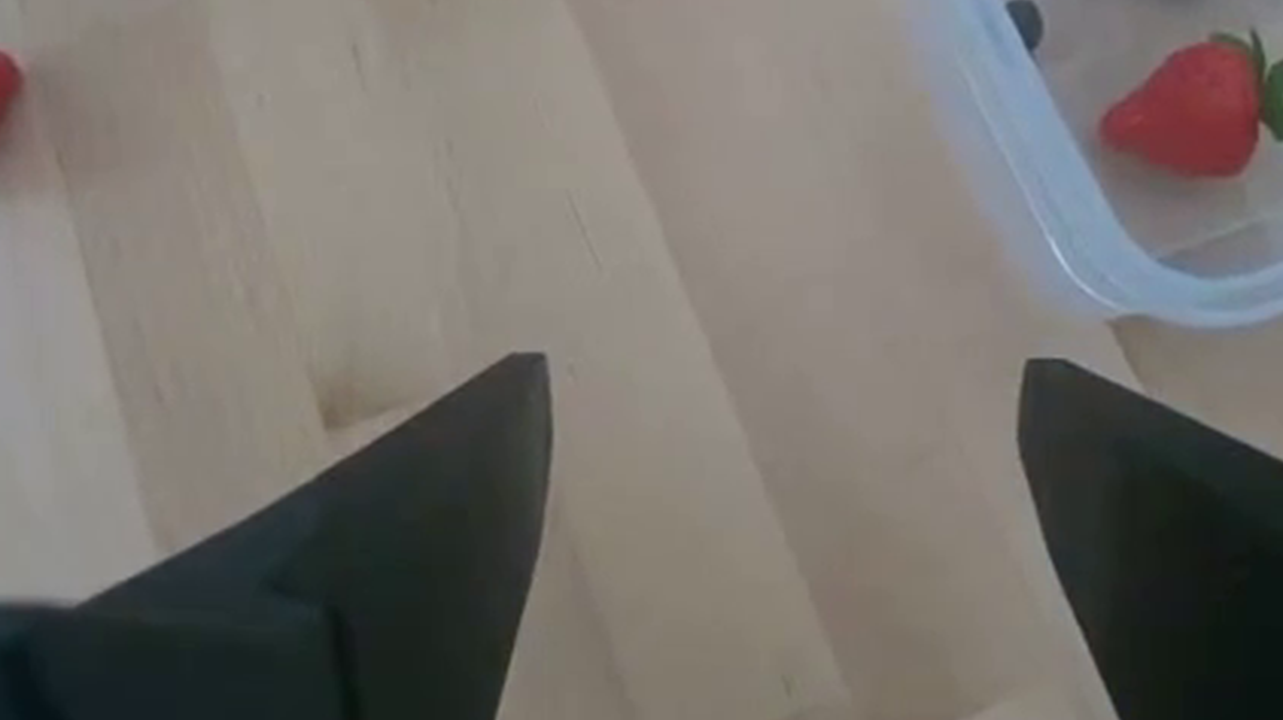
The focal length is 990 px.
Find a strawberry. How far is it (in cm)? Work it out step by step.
Location: (1187, 123)
Edges: (1212, 38), (1252, 153)
Span in the image = sqrt((1252 - 1212)^2 + (153 - 38)^2) = 122 px
True span ≈ 3.0 cm
Depth = focal length * true span / span in the image = 990 * 3.0 / 122 = 24.3 cm
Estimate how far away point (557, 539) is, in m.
0.236
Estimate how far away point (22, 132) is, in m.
0.263
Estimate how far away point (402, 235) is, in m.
0.254
